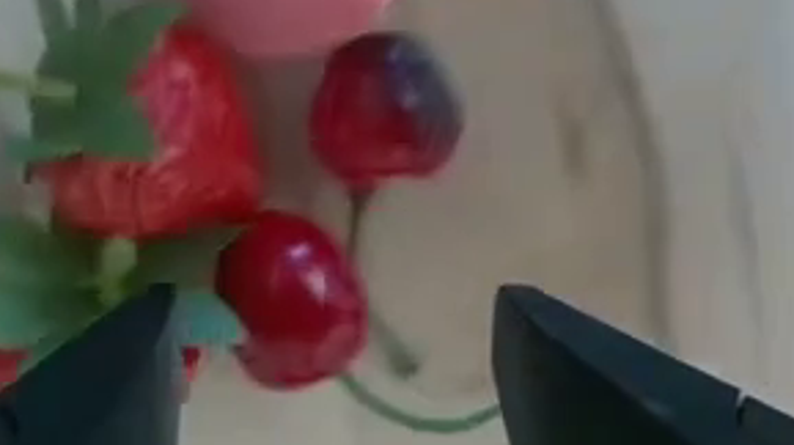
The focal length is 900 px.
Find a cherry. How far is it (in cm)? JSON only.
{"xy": [289, 287], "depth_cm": 12.5}
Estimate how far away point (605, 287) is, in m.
0.144
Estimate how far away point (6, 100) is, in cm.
14.4
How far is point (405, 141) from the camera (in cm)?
12.5
